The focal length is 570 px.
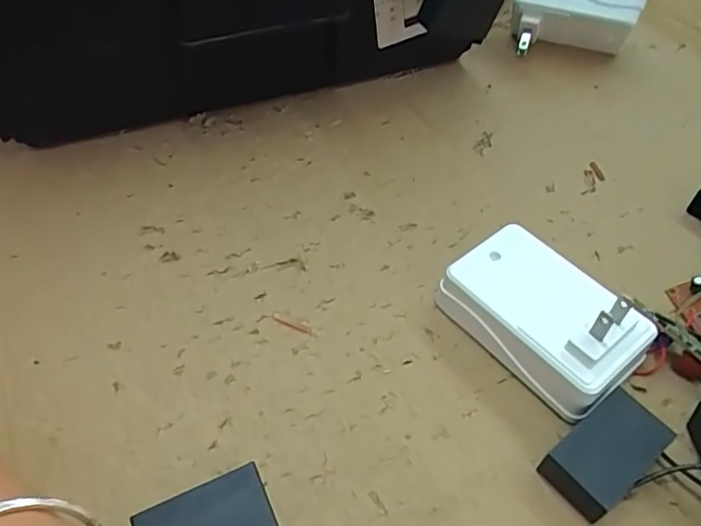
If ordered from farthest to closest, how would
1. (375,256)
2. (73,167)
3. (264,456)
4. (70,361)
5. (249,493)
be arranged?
(73,167), (375,256), (70,361), (264,456), (249,493)

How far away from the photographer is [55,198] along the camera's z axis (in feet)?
1.088

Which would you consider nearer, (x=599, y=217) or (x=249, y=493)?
(x=249, y=493)

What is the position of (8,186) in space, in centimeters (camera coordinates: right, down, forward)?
(-20.4, -4.6, 34.0)

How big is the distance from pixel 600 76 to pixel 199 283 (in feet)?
1.087

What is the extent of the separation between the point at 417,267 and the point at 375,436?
97mm

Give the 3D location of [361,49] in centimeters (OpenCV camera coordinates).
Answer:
(0.7, -14.5, 38.9)

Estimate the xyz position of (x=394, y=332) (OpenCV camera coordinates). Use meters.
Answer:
(0.021, 0.034, 0.278)

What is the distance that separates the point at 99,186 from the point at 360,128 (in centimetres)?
16.7

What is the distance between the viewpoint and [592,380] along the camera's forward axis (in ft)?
0.768

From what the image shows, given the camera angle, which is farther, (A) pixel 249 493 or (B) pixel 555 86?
(B) pixel 555 86

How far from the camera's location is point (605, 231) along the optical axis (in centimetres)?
32.3

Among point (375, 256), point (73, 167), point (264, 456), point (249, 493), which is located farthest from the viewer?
point (73, 167)

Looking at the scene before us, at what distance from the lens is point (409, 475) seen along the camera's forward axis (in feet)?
0.768

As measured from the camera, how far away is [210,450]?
239mm

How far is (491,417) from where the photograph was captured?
0.251 meters

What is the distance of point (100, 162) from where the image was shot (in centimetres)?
35.1

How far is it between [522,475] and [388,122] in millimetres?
237

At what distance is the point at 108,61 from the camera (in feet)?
1.145

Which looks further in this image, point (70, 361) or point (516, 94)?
point (516, 94)

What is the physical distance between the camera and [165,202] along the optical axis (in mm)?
330

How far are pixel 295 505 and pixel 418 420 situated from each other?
0.203 feet

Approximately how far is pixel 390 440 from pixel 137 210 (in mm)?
193
